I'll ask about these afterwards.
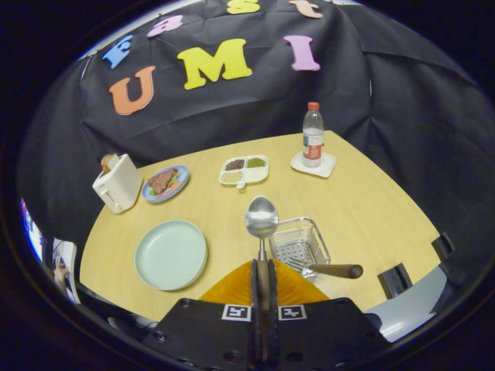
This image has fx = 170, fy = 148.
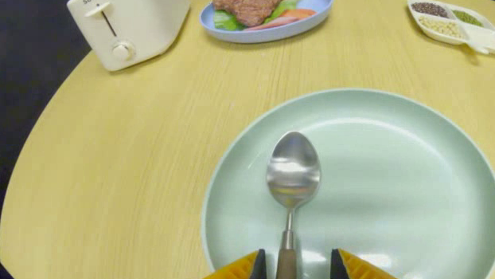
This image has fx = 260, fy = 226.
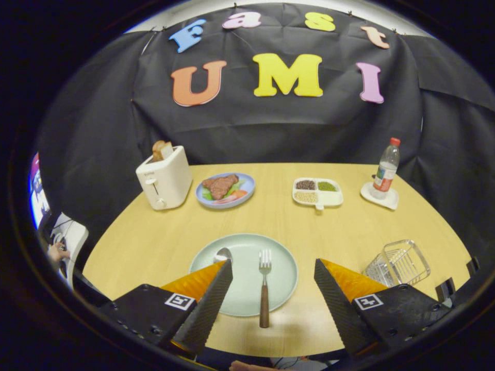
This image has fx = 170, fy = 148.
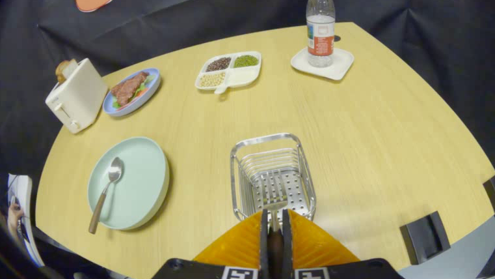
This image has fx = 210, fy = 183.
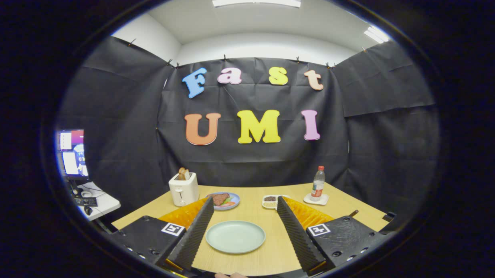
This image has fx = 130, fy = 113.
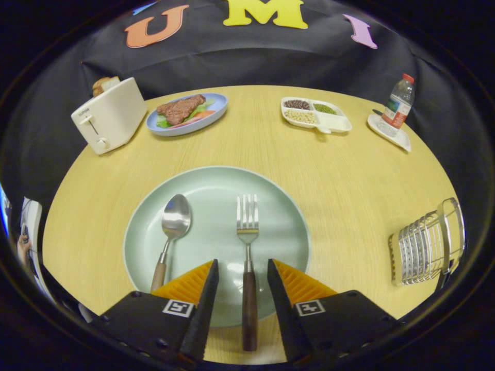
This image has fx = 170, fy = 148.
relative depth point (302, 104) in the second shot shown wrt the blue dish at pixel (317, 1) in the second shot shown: -143 millimeters.
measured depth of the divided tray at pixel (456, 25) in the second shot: 247 millimeters.
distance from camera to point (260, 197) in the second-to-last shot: 703 millimeters.
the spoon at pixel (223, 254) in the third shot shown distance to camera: 317 millimeters.
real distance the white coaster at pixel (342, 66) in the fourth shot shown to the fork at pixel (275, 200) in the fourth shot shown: 370 millimeters.
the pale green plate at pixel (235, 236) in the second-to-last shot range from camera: 320 millimeters.
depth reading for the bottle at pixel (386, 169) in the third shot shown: 366 millimeters.
